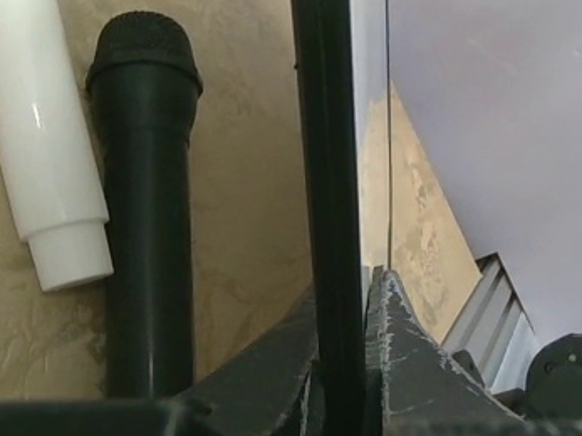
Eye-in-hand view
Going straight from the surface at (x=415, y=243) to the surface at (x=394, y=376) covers 470 millimeters.
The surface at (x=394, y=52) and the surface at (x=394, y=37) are 16 millimeters apart.
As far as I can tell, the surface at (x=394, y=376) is 87 millimeters from the camera.
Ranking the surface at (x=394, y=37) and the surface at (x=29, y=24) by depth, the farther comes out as the surface at (x=394, y=37).
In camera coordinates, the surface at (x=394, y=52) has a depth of 676 millimeters.
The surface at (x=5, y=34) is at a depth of 255 millimeters.
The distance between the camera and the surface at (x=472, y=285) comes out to 624 millimeters.
